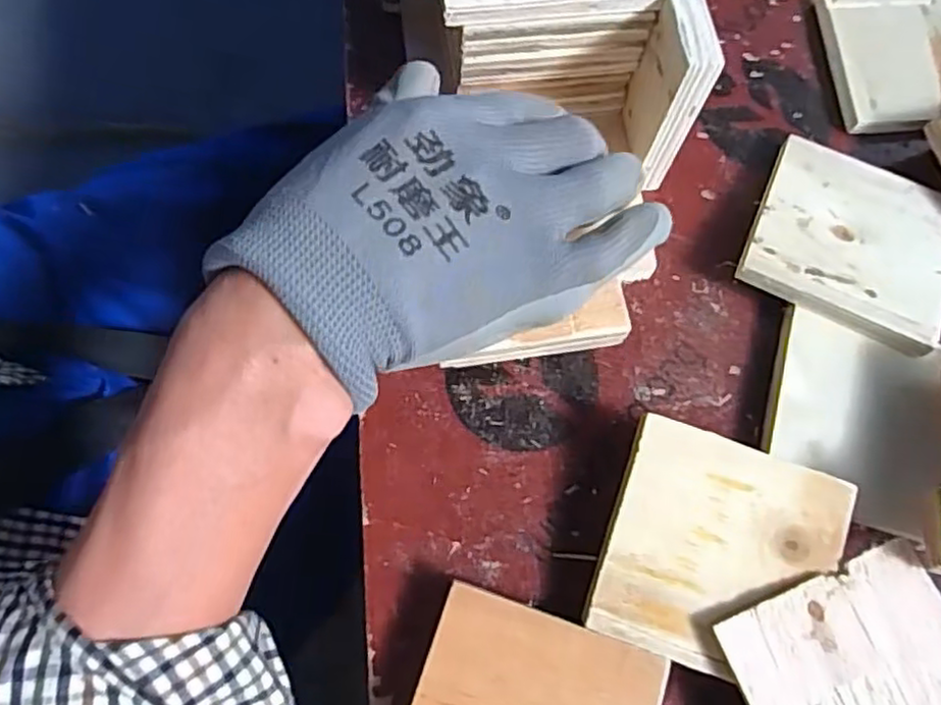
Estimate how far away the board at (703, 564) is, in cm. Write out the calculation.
Endpoints: (619, 496), (837, 569)
Actual size ≈ 9.1 cm
Apparent size = sqrt((837 - 619)^2 + (569 - 496)^2) = 230 px
Focal length ≈ 700 px
Distance = focal length * actual size / apparent size = 700 * 9.1 / 230 = 27.7 cm
